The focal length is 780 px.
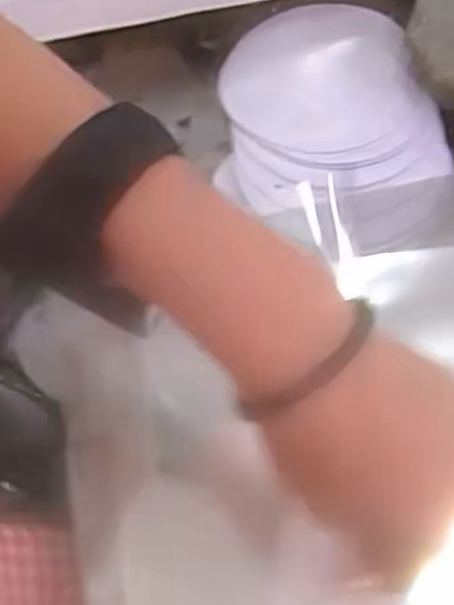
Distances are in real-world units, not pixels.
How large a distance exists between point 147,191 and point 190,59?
0.885 feet

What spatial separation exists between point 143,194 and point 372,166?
0.228 m

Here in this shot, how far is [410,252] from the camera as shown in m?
0.419

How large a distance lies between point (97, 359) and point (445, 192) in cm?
58.6

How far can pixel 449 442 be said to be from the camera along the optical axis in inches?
10.20

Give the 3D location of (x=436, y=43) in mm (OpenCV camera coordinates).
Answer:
(119, -147, 439)

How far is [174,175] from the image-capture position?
9.96 inches

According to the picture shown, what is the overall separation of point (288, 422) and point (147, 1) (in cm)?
33.0

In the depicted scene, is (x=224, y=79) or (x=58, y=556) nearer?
(x=58, y=556)

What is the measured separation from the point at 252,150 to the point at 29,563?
0.818ft

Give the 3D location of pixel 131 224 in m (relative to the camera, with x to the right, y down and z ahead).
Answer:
(-0.028, -0.023, 0.239)

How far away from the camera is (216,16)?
0.499 metres

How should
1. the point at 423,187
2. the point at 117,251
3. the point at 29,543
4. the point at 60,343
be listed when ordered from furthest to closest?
the point at 60,343 → the point at 423,187 → the point at 29,543 → the point at 117,251

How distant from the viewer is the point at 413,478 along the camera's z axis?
24.8cm

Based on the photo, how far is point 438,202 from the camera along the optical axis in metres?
0.431

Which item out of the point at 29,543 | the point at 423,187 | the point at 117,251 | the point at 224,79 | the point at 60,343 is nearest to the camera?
the point at 117,251

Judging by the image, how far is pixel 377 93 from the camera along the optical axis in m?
0.461

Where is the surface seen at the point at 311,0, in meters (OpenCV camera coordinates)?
(0.055, -0.193, 0.503)

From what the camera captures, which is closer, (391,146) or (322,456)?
(322,456)

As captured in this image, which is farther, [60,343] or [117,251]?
[60,343]

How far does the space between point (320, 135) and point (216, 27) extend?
0.109 meters

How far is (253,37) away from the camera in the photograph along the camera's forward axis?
0.499m

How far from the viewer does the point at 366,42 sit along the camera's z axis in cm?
49.1
